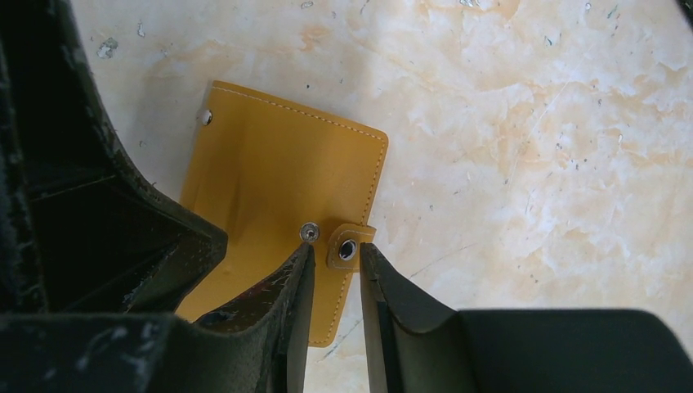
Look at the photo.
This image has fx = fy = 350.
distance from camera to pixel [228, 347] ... 4.4 cm
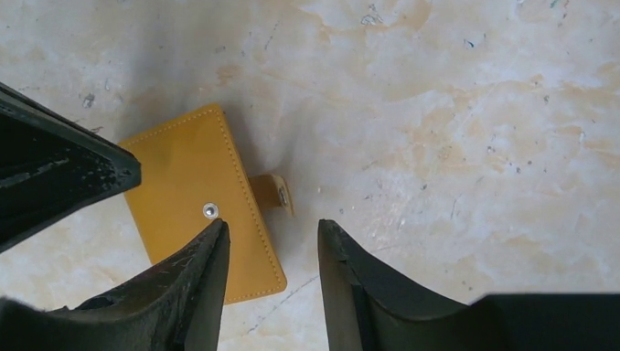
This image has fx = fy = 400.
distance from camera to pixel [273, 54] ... 22.7 cm
